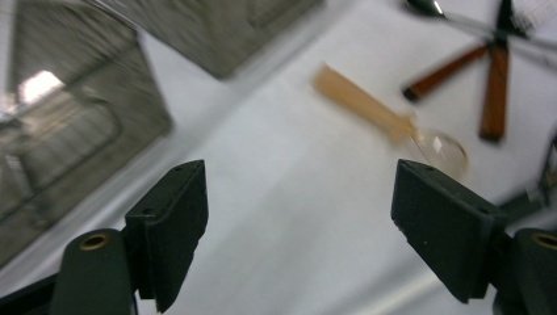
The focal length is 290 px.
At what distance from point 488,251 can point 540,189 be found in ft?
0.35

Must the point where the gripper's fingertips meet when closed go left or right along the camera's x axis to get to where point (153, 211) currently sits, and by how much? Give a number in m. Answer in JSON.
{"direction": "left", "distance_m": 0.040}

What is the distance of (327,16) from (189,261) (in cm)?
26.7

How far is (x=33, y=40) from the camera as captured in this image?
24.0 centimetres

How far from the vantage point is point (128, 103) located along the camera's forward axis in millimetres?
157

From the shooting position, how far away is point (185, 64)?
23.7 centimetres

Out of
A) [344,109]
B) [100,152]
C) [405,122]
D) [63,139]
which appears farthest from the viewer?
[344,109]

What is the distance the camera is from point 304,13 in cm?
26.3

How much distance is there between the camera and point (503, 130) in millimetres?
204

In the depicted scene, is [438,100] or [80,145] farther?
[438,100]

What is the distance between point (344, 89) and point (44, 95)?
177mm

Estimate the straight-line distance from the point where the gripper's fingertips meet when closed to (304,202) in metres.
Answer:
0.07

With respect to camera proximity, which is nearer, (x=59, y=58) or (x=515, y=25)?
(x=59, y=58)

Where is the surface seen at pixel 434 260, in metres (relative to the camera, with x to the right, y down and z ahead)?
(0.045, 0.030, 0.081)

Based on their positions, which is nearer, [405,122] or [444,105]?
[405,122]

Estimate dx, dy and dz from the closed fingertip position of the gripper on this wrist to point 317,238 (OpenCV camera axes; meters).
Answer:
(0.014, 0.041, 0.058)

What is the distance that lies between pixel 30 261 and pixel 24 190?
0.05 m

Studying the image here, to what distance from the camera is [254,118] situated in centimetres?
21.3

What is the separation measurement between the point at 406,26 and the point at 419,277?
230mm

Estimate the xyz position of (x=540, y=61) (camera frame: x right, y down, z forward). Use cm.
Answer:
(23.8, -8.8, 25.7)

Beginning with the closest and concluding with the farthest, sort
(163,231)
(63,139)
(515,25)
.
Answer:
(163,231)
(63,139)
(515,25)

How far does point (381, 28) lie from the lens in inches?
10.68

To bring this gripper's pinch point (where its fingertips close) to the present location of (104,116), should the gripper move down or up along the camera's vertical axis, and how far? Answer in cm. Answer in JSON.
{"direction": "up", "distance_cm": 2.9}

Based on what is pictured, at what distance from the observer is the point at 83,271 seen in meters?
0.06

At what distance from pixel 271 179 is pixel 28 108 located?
12.7cm

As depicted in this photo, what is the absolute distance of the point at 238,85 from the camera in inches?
9.00

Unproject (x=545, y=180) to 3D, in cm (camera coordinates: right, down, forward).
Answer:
(13.1, 1.1, 13.8)
